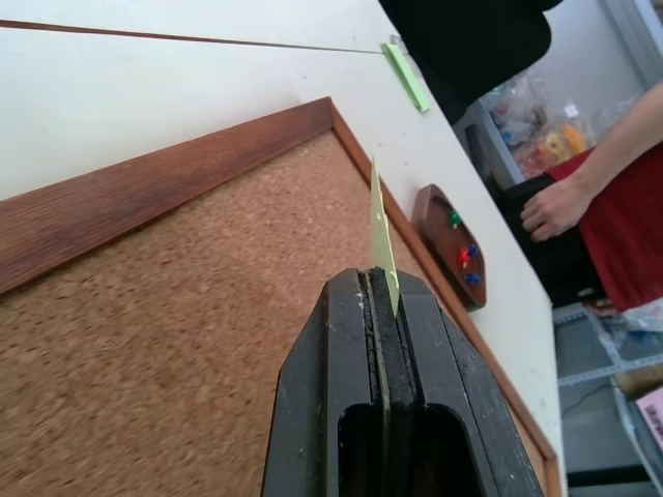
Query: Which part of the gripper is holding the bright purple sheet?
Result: The sheet held between the gripper's jaws is pale yellow, not bright purple.
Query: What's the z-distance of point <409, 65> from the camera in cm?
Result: The camera sees point <409, 65> at a depth of 49.6 cm.
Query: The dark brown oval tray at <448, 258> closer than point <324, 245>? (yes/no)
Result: no
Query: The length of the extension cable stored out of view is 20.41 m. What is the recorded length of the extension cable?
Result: The recorded length of the extension cable is 20.41 m.
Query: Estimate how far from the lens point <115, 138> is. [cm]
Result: Point <115, 138> has a depth from the camera of 12.8 cm.
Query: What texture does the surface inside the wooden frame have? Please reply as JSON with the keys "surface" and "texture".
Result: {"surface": "cork board", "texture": "speckled and granular"}
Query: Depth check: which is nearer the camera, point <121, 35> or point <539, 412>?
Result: Of point <121, 35> and point <539, 412>, the lower depth value goes to point <121, 35>.
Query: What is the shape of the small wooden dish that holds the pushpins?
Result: An elongated oval
